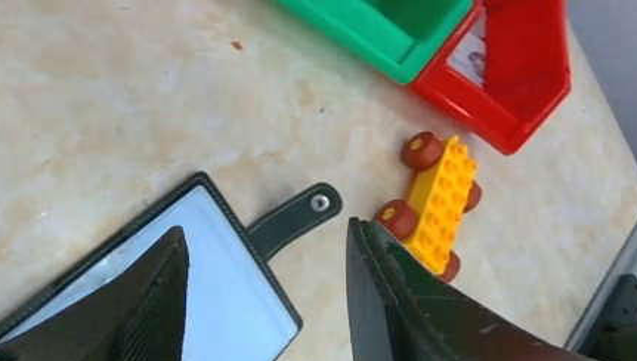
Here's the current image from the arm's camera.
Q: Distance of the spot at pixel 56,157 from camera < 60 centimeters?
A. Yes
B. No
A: A. Yes
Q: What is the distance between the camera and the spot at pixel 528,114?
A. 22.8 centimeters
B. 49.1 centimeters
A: B. 49.1 centimeters
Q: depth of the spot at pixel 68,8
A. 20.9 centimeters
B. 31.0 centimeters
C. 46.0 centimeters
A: B. 31.0 centimeters
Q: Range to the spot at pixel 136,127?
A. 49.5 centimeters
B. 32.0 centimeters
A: B. 32.0 centimeters
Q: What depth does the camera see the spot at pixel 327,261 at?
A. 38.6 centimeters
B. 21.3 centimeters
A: A. 38.6 centimeters
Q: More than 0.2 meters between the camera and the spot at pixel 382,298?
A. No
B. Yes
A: A. No
